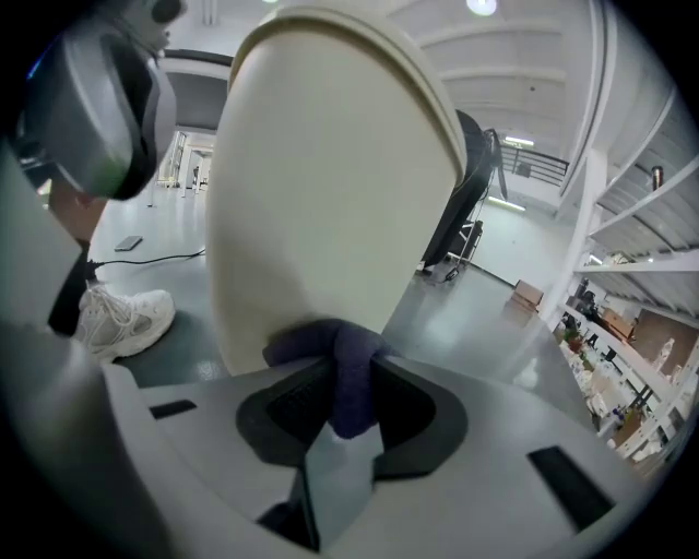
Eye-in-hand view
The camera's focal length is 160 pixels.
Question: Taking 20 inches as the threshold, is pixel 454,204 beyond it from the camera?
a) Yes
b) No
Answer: a

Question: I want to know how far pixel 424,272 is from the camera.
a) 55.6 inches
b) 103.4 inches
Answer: a

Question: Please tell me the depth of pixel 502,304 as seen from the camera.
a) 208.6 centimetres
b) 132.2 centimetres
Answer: b

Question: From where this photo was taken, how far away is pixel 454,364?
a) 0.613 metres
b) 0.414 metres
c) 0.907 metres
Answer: b

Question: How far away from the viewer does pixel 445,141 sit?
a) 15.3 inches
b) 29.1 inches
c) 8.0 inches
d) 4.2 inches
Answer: d

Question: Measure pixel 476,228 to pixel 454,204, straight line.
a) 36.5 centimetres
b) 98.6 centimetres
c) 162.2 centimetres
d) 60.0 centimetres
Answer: c

